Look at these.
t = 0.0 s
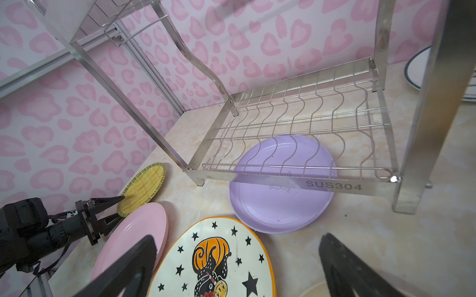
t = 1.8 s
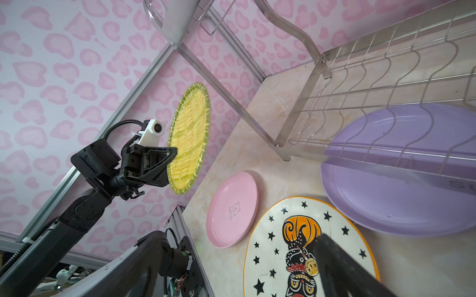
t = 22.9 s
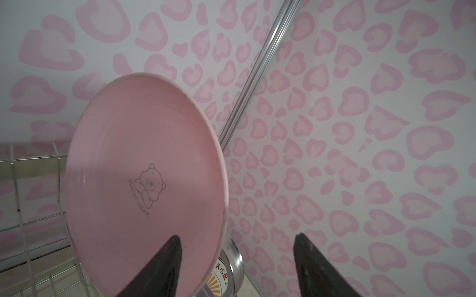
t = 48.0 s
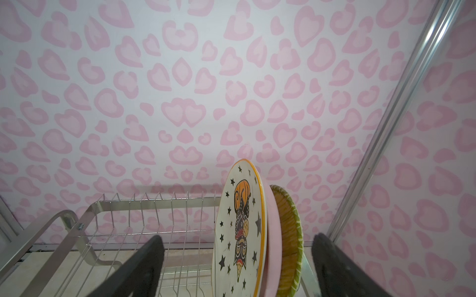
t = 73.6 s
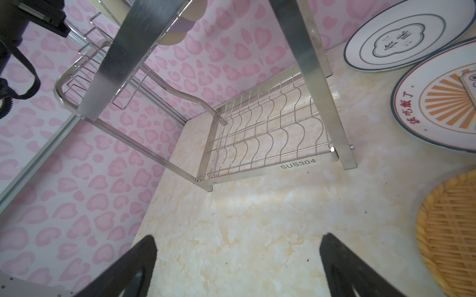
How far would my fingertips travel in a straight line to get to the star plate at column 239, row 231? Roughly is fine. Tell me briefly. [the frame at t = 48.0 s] 157 mm from the fingertips.
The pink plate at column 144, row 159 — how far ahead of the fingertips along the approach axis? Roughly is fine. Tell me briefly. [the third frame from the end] Around 91 mm forward.
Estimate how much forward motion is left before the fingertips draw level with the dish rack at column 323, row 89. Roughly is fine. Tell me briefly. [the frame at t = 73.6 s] Roughly 140 mm ahead of the tips.
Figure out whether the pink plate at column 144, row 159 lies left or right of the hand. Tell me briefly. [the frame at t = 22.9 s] Going by the photo, left.
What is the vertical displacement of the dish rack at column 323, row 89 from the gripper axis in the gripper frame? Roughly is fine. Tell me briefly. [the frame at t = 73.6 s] Nudge it 58 mm up.
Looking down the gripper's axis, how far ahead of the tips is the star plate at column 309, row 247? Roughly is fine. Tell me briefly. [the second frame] 116 mm forward.
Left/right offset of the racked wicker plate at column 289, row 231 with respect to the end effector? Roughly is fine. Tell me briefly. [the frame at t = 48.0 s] About 79 mm right.
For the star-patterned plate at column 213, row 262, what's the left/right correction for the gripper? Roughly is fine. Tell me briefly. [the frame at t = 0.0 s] It's 36 mm left.
